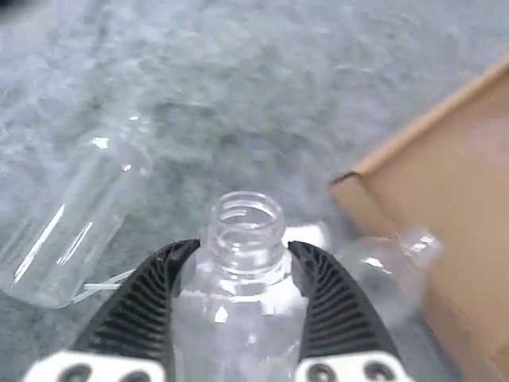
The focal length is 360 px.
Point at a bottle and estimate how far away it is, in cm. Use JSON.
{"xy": [48, 258], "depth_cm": 21.4}
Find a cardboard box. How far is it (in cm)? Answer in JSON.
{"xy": [439, 178], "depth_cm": 26.1}
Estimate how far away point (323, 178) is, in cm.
23.7
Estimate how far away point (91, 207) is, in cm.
22.0
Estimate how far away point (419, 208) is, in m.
0.256
